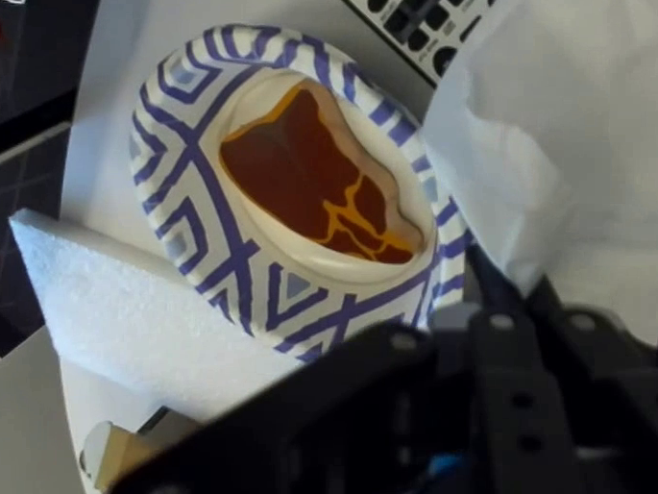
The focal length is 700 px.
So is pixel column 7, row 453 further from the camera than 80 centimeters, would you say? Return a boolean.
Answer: true
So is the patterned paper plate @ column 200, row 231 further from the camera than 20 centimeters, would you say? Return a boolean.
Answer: true
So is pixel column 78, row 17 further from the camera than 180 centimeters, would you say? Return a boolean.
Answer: false
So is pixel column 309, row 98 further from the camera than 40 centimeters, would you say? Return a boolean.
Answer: false
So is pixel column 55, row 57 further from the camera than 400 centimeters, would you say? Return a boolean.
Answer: false
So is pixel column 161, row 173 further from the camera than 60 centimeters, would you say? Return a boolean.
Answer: false
